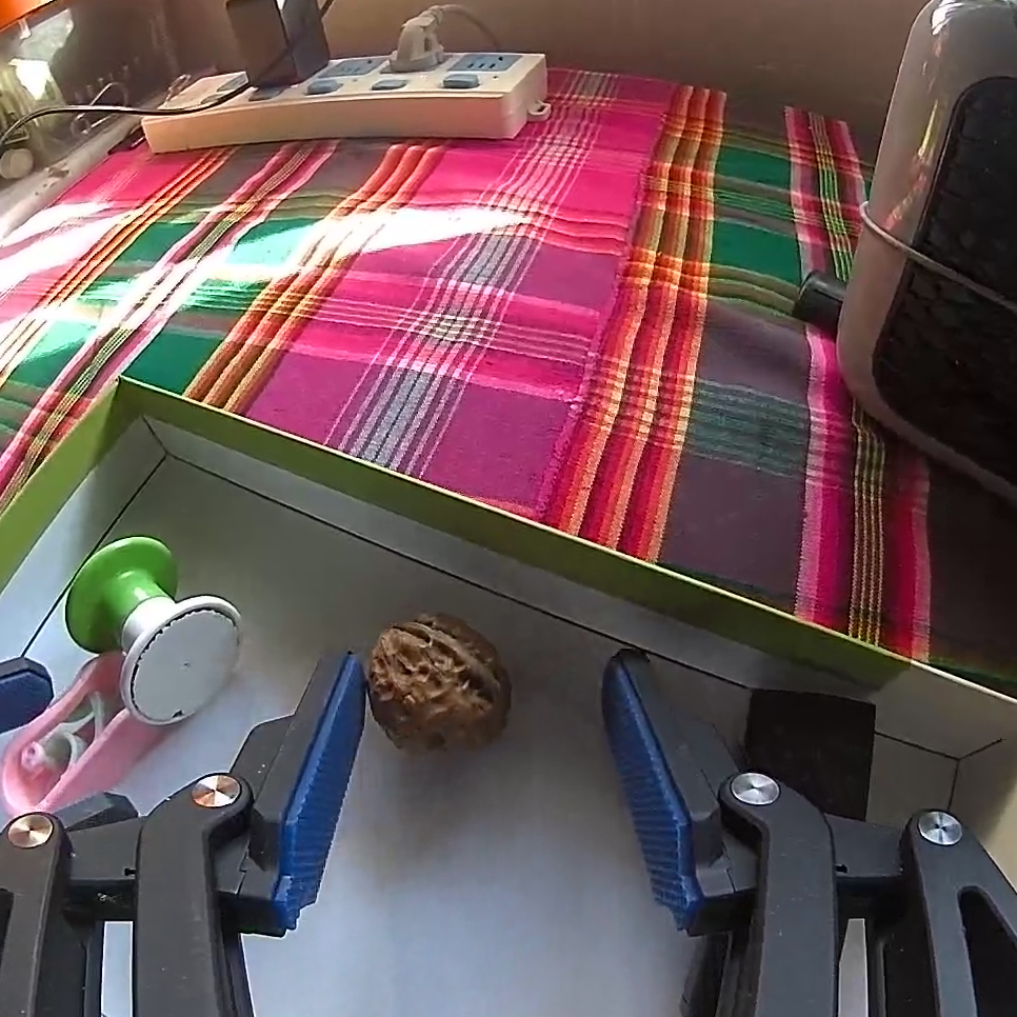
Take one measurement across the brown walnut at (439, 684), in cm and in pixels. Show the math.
True span ≈ 2.7 cm
Endpoints: (434, 615), (444, 747)
Span in pixels = √((444 − 434)² + (747 − 615)²) = 132 px
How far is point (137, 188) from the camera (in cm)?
31.8
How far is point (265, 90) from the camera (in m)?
0.32
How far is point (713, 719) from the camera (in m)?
0.13
